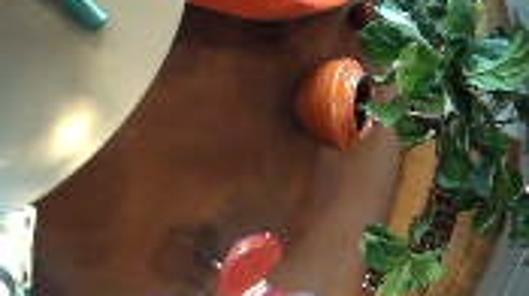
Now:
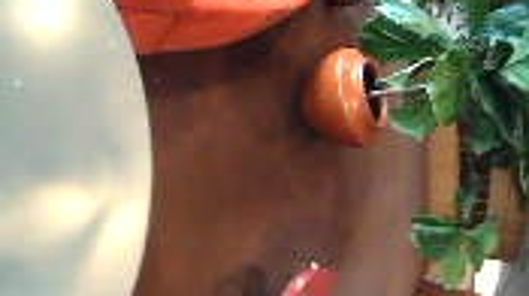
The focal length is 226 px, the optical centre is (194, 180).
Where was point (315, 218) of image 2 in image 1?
[278, 205]
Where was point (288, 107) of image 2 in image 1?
[283, 95]
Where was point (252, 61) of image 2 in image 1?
[264, 43]
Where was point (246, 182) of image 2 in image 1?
[226, 145]
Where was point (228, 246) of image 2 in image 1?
[193, 198]
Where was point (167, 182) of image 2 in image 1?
[157, 118]
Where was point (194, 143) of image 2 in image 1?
[192, 92]
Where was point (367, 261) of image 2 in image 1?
[314, 267]
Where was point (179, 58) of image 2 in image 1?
[202, 16]
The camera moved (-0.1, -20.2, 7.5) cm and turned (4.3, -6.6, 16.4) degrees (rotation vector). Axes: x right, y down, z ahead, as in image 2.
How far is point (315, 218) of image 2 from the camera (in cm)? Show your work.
In image 1: (278, 205)
Lens distortion: too large to triangulate
Estimated depth ≈ 165.2 cm
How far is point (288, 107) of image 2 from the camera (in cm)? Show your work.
In image 1: (283, 95)
Lens distortion: too large to triangulate
Estimated depth ≈ 145.9 cm
